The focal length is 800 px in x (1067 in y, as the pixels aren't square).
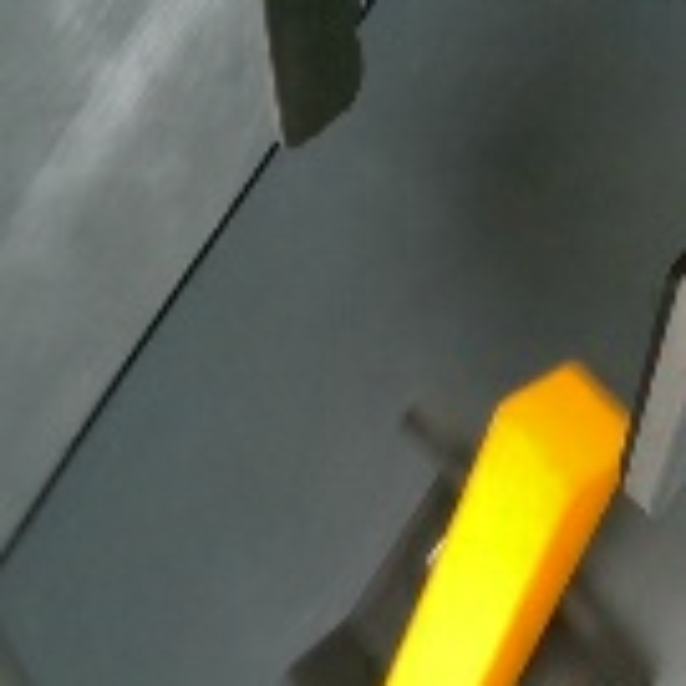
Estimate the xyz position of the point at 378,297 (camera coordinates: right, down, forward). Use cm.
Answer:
(1.9, -1.7, 41.1)

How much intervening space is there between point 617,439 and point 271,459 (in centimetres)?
20.8

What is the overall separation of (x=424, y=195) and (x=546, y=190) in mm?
63

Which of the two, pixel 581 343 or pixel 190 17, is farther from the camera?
pixel 190 17

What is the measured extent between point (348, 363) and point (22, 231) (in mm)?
178

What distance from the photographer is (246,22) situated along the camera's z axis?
0.44 metres

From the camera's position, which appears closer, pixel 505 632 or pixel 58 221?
pixel 505 632

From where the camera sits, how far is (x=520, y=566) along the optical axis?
239 millimetres

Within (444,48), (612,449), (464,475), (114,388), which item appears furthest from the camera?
(114,388)

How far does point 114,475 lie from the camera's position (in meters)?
0.45

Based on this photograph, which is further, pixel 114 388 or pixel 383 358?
pixel 114 388

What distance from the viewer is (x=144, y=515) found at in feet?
1.43

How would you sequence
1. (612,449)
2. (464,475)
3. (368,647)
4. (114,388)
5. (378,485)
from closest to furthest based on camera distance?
(612,449), (464,475), (368,647), (378,485), (114,388)

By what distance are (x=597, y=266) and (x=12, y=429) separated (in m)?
0.32

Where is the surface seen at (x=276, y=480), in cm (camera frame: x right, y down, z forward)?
(-3.3, 5.3, 41.0)

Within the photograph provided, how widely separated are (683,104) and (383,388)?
17.9cm

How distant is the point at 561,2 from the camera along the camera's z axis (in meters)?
0.41

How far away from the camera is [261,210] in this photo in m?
0.45

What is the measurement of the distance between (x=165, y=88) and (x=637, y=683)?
321 mm

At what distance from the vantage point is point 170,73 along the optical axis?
0.43m

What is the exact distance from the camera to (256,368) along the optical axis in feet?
1.41

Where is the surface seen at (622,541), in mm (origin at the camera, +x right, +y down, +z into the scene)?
(125, 66, 339)

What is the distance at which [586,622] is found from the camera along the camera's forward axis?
283 millimetres
